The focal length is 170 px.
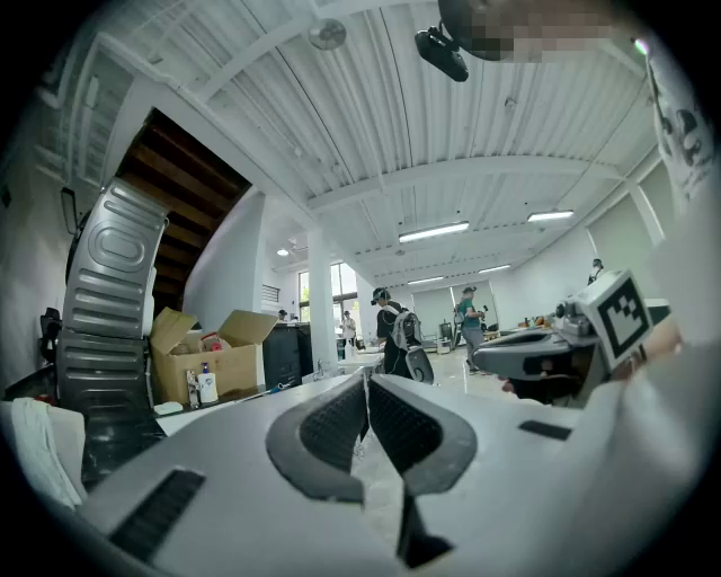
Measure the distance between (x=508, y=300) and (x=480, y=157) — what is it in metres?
4.004

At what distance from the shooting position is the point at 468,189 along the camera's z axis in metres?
2.054

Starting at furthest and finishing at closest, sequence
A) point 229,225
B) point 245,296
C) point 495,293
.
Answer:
point 495,293 → point 229,225 → point 245,296

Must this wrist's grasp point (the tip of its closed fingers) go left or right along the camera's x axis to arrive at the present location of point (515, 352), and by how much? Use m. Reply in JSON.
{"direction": "right", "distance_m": 0.135}

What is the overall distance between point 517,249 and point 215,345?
6168 millimetres

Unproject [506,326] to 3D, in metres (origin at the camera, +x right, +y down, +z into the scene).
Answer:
(3.917, 1.024, 3.767)

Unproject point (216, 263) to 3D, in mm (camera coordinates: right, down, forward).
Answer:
(-1715, -302, 1644)

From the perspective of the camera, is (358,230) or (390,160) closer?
(390,160)

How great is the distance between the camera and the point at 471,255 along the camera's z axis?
13.393 ft

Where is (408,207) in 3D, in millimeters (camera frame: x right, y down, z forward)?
(705, -1236, 2414)

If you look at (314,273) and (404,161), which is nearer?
(404,161)

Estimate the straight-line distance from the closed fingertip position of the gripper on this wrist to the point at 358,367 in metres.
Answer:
1.849

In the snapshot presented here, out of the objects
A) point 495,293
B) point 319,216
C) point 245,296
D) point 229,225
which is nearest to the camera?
point 245,296

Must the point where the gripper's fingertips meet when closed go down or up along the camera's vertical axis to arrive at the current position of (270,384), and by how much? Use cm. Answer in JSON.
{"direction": "down", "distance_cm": 85.2}

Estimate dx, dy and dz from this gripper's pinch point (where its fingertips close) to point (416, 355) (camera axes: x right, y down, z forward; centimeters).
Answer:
(56.7, 66.0, 159.0)

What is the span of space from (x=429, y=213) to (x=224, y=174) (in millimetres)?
2827

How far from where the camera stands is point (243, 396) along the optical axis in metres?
0.729

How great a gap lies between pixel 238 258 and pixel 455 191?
2.890 meters

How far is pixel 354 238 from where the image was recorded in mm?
3159

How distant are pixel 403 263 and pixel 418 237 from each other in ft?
5.639

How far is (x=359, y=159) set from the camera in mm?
1598

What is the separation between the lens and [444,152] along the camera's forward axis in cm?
152.2

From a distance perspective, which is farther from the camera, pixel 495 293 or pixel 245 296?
pixel 495 293

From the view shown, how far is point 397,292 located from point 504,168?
3.638 meters

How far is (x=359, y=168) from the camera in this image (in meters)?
1.715

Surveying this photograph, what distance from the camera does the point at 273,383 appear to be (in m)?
1.394

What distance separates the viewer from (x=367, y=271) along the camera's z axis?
437.3 centimetres
